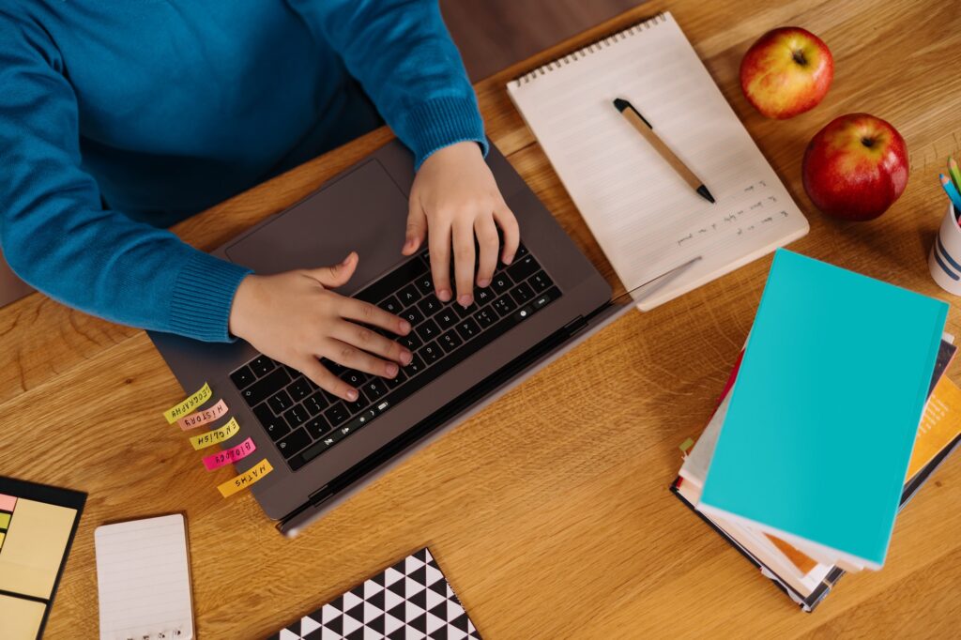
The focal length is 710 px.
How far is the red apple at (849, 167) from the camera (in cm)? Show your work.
Edge pixels: (855, 112), (855, 221)
Physical size ≈ 10.9 cm
Size in the image = 221 − 112 = 109 px
Distance = focal length × physical size / size in the image = 710 × 10.9 / 109 = 71.0 cm
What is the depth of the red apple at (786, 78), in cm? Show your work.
Edge pixels: (738, 72), (834, 72)
Physical size ≈ 10.2 cm
Size in the image = 834 − 738 = 96 px
Distance = focal length × physical size / size in the image = 710 × 10.2 / 96 = 75.4 cm
